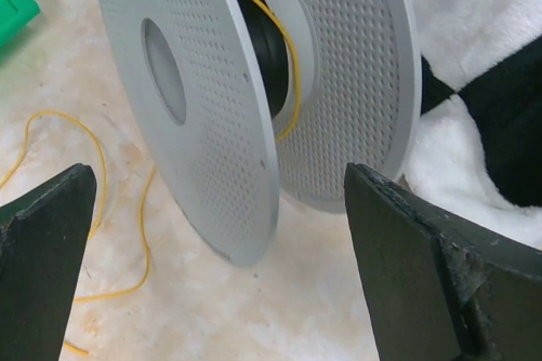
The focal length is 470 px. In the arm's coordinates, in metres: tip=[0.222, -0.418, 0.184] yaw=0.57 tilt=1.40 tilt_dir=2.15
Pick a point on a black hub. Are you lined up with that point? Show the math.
Black hub: at (269, 47)
Going straight down, the gripper lands at: (220, 243)
Gap right in the picture ≈ 0.021 m
Gap up in the picture ≈ 0.071 m
Picture right, in the arm's axes = (cos(yaw), sin(yaw)) = (cos(0.57), sin(0.57)) = (0.842, 0.540)
Picture up, in the arm's axes = (-sin(yaw), cos(yaw)) = (-0.540, 0.842)
Move = gap right * picture right + gap up * picture up = 0.021 * (0.842, 0.540) + 0.071 * (-0.540, 0.842) = (-0.021, 0.071) m
New position = tip + move = (0.222, -0.418) + (-0.021, 0.071) = (0.201, -0.347) m
Length of the move = sqrt((-0.021)^2 + 0.071^2) = 0.074 m
Lined up (within 0.02 m)? 0.074 >= 0.02, so no
